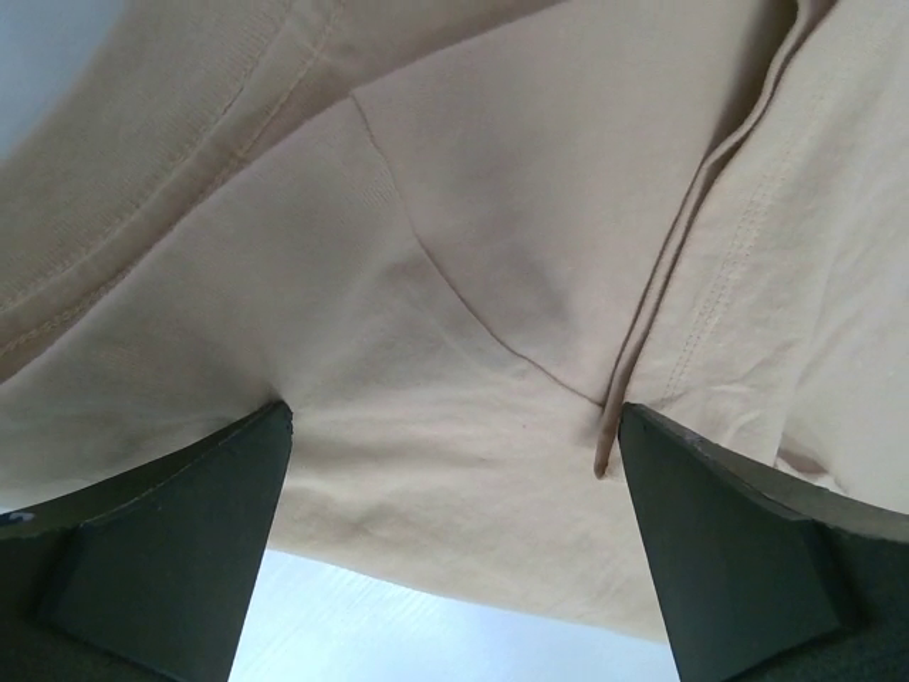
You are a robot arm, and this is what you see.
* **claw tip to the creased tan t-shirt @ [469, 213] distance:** 52 millimetres
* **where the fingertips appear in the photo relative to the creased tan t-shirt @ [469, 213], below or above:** below
